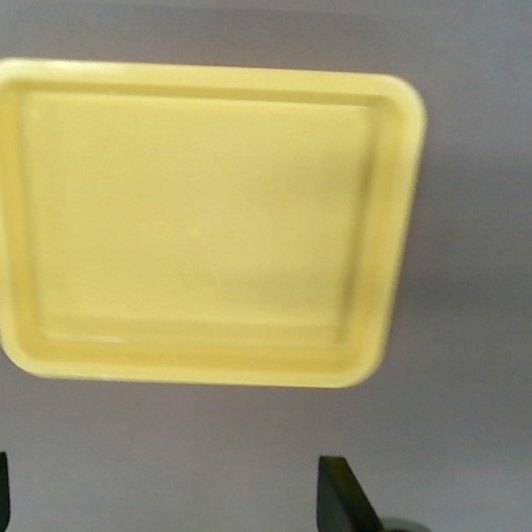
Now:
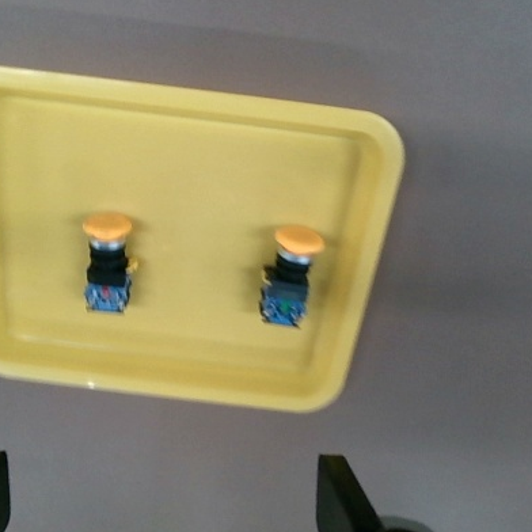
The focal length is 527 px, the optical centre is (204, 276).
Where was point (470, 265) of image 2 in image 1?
[497, 227]
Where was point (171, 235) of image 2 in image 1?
[198, 219]
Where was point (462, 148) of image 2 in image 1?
[480, 109]
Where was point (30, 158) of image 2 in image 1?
[55, 152]
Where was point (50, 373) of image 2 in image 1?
[85, 369]
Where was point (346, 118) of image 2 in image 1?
[366, 86]
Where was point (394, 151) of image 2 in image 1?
[415, 112]
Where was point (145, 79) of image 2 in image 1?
[165, 64]
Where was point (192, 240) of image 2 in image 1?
[218, 223]
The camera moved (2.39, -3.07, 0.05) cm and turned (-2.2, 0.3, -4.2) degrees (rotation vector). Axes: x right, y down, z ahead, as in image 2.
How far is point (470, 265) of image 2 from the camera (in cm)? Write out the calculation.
In image 1: (497, 227)
Lens distortion: small
Corrected for the turn = (497, 227) rotated by (2.2, -0.3, 4.2) degrees = (498, 228)
Parallax in y = 228 − 265 = -37 px
Pixels from centre = 228 − 276 = -48 px
Depth = (focal length × move down − pixels from centre × move ahead) / parallax = (527 × (-3.07) − (-48) × 0.05) / (-37) = (-1617.89 − (-2.4)) / (-37) = -1615.49 / (-37) = 43.7 cm
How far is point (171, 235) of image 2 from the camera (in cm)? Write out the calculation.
In image 1: (198, 219)
Lens distortion: small
Corrected for the turn = (198, 219) rotated by (2.2, -0.3, 4.2) degrees = (200, 198)
Parallax in y = 198 − 235 = -37 px
Pixels from centre = 198 − 276 = -78 px
Depth = (focal length × move down − pixels from centre × move ahead) / parallax = (527 × (-3.07) − (-78) × 0.05) / (-37) = (-1617.89 − (-3.9)) / (-37) = -1613.99 / (-37) = 43.6 cm
